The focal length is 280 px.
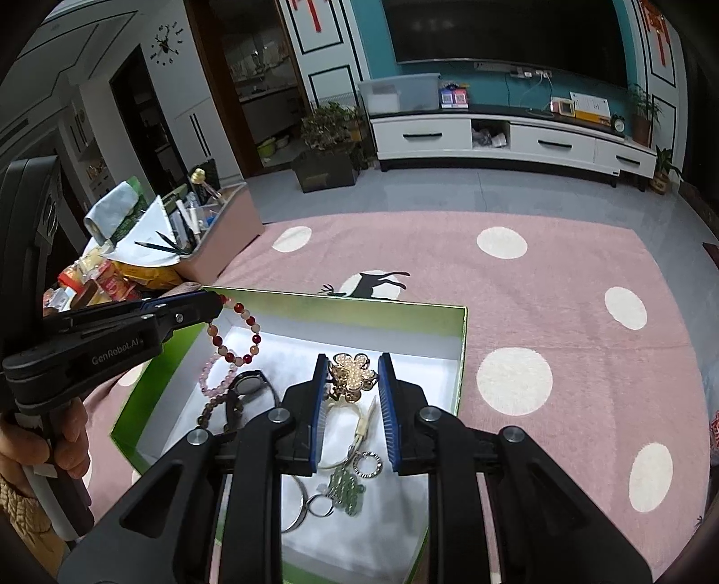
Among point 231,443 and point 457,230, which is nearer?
point 231,443

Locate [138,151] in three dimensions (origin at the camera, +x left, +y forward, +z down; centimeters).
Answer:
(289.1, 246.2, -187.1)

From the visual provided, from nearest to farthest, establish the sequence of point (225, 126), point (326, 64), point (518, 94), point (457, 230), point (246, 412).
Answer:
1. point (246, 412)
2. point (457, 230)
3. point (518, 94)
4. point (326, 64)
5. point (225, 126)

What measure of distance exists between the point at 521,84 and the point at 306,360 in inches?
79.77

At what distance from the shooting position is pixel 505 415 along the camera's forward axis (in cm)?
18.7

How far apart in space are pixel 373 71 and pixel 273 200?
116.9cm

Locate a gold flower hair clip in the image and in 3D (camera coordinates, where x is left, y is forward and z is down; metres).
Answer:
(352, 375), at (0.002, 0.121, 0.038)

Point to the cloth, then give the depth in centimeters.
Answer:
(539, 292), 26.3 centimeters

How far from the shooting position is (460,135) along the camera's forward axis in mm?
1356

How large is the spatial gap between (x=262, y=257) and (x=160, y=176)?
391.9cm

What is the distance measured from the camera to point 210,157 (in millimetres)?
2304

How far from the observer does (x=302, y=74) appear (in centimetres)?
153.2

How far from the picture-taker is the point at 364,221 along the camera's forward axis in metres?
0.44

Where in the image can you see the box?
[461, 346]

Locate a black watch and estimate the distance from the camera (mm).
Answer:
(250,384), 243 mm

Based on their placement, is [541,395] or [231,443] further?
[541,395]

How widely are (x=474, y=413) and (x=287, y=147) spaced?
3568 millimetres

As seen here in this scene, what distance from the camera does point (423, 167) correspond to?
1.62 m

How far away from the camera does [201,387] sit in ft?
0.87

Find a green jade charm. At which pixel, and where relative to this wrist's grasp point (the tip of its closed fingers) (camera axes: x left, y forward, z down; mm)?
(346, 488), offset (8, 37, 108)

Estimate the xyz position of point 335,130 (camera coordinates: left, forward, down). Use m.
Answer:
(0.138, 1.657, -1.099)

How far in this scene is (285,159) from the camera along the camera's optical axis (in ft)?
8.60
